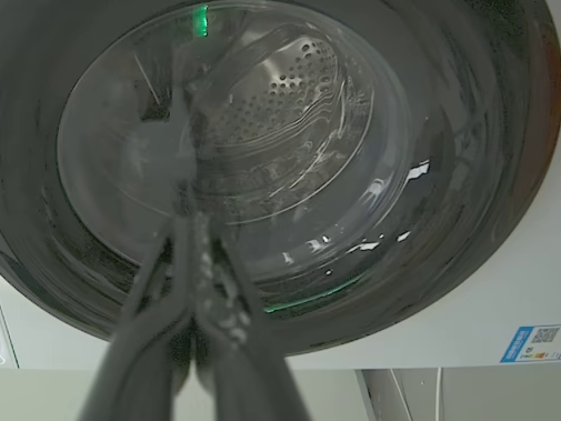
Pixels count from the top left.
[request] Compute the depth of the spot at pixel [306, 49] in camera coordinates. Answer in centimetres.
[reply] 43.1 centimetres
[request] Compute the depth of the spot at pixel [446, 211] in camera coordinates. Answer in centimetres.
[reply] 52.1 centimetres
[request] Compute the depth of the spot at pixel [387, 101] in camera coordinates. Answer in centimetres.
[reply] 46.5 centimetres
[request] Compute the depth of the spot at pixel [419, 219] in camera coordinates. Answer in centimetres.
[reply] 53.0 centimetres
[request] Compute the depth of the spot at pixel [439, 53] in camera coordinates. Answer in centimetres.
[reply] 42.3 centimetres
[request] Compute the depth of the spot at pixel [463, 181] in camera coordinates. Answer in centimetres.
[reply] 50.1 centimetres
